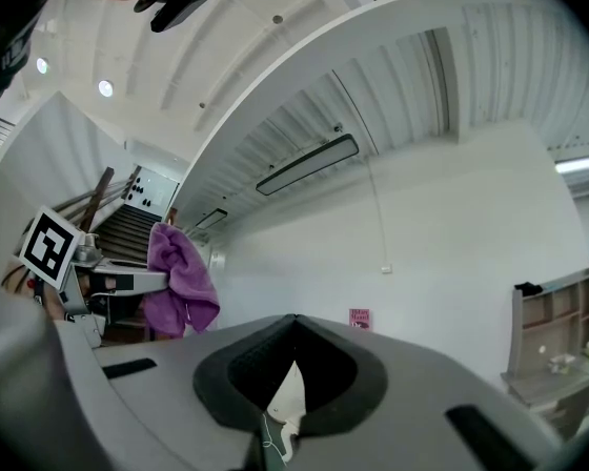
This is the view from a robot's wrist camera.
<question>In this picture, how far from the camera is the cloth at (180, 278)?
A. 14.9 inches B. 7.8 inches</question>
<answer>B</answer>
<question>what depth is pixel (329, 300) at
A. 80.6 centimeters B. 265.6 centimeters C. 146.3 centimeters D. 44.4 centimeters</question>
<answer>C</answer>
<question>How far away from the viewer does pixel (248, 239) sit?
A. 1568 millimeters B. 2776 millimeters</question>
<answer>B</answer>
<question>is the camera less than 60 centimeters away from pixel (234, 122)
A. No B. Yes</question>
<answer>A</answer>
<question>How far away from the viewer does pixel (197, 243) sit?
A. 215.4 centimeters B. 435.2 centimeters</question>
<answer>B</answer>
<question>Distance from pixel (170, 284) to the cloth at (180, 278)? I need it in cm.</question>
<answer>1.7 centimeters</answer>
